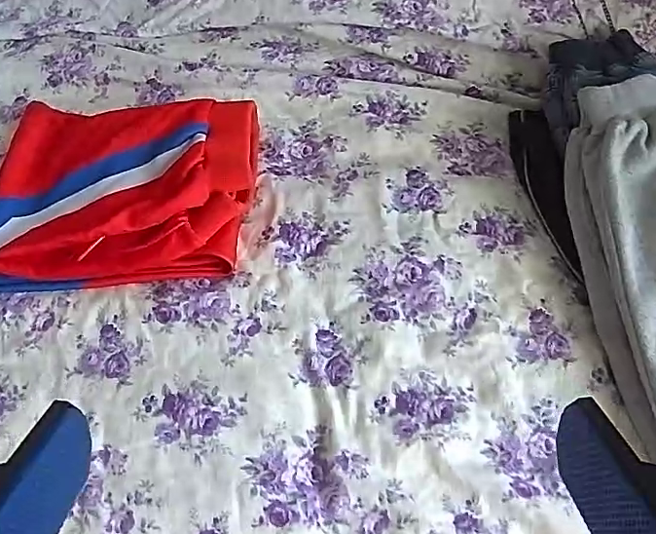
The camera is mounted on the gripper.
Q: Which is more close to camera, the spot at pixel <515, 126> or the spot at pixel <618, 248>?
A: spot at pixel <618, 248>
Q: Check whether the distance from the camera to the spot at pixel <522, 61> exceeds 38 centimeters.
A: Yes.
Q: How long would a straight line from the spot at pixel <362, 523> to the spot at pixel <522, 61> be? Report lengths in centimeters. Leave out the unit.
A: 46.9
